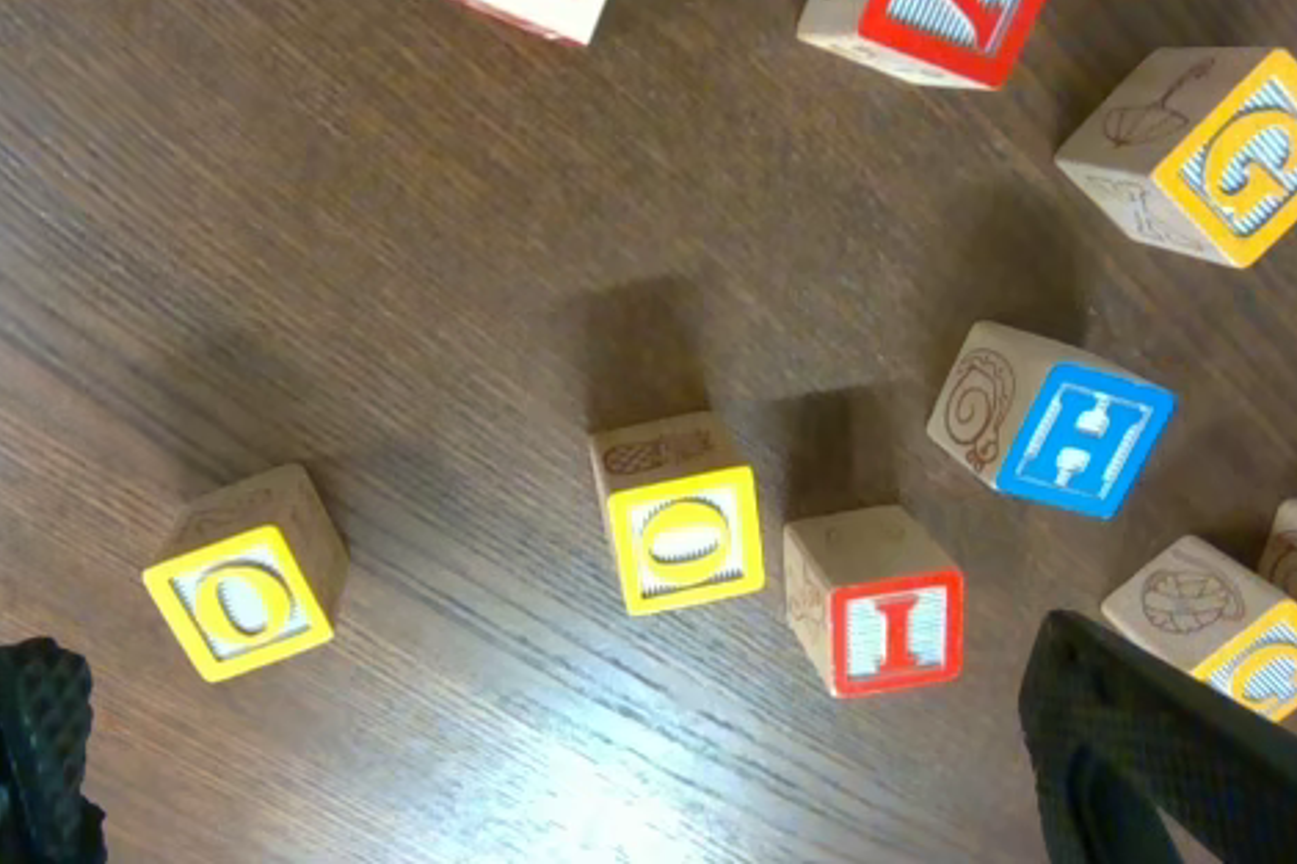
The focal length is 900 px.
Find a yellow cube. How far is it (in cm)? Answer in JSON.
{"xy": [671, 473], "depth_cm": 18.5}
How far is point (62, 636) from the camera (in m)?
0.219
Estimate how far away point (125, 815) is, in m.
0.239
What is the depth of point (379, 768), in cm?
24.0
